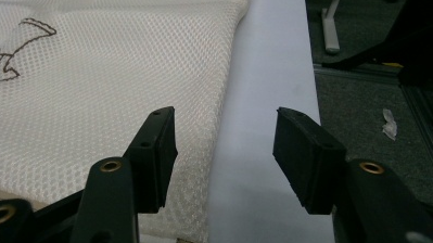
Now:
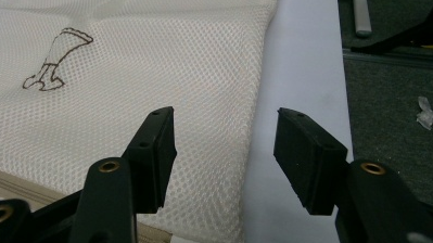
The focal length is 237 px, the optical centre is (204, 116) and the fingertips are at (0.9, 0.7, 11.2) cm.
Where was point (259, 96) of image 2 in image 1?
[227, 92]
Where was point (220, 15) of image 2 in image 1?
[191, 9]
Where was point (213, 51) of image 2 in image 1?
[182, 45]
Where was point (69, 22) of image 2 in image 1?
[31, 13]
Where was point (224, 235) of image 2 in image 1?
[183, 226]
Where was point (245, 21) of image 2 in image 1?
[216, 14]
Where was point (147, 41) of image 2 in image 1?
[114, 34]
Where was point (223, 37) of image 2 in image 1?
[192, 30]
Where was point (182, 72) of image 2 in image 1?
[150, 64]
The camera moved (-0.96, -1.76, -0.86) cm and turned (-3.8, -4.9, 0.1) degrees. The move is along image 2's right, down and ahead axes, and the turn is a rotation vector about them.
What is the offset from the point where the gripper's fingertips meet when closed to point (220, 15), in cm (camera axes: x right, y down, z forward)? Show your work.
Match in image 1: (191, 9)
Lens distortion: small
Without the rotation = (191, 9) rotated by (3.8, 4.9, -0.1) degrees = (211, -10)
Disparity in y = -10 − 15 = -25 px
Pixels from centre = -10 − 116 = -126 px
Depth = (focal length × move down − pixels from centre × move ahead) ÷ disparity = (237 × (-1.76) − (-126) × (-0.86)) ÷ (-25) = (-417.12 − 108.36) ÷ (-25) = -525.48 ÷ (-25) = 21.0 cm
Right of the camera = (x − centre x) × depth ÷ focal length = (220 − 204) × 21.0 ÷ 237 = 1.4 cm
Down from the camera = (y − centre y) × depth ÷ focal length = (15 − 116) × 21.0 ÷ 237 = -8.9 cm
From the fingertips = (right, down, depth) − fingertips = (1.4, -8.9, 21.0) − (0.9, 0.7, 11.2) = (0.5, -9.6, 9.8) cm
Between the fingers? no
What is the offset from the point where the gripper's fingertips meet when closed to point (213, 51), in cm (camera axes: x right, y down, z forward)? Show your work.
Match in image 1: (182, 45)
Lens distortion: small
Without the rotation = (182, 45) rotated by (3.8, 4.9, -0.1) degrees = (202, 28)
Disparity in y = 28 − 51 = -23 px
Pixels from centre = 28 − 116 = -88 px
Depth = (focal length × move down − pixels from centre × move ahead) ÷ disparity = (237 × (-1.76) − (-88) × (-0.86)) ÷ (-23) = (-417.12 − 75.68) ÷ (-23) = -492.8 ÷ (-23) = 21.4 cm
Right of the camera = (x − centre x) × depth ÷ focal length = (213 − 204) × 21.4 ÷ 237 = 0.8 cm
Down from the camera = (y − centre y) × depth ÷ focal length = (51 − 116) × 21.4 ÷ 237 = -5.9 cm
From the fingertips = (right, down, depth) − fingertips = (0.8, -5.9, 21.4) − (0.9, 0.7, 11.2) = (-0.1, -6.6, 10.2) cm
Between the fingers? no
